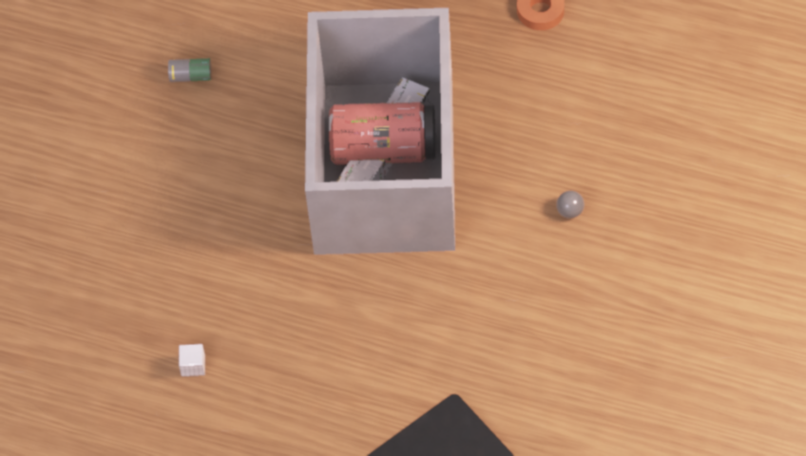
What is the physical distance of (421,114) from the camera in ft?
12.838

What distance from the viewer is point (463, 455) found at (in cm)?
371.2

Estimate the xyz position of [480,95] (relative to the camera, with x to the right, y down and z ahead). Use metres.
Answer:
(0.113, -0.194, 4.030)

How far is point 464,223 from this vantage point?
154.21 inches

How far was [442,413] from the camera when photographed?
3.747 meters

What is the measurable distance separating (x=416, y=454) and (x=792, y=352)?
0.538 metres

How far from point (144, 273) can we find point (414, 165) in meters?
0.418

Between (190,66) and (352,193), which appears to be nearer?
(352,193)

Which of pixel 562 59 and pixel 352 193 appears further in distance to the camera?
pixel 562 59

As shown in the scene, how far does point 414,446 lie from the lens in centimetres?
372.2

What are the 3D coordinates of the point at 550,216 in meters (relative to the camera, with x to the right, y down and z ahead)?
(0.210, -0.017, 3.917)

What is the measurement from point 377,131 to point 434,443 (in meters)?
0.471

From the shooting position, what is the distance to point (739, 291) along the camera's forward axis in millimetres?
3839

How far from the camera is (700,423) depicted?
373.5 centimetres

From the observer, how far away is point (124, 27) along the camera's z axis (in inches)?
162.32

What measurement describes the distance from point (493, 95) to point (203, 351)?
58.9cm
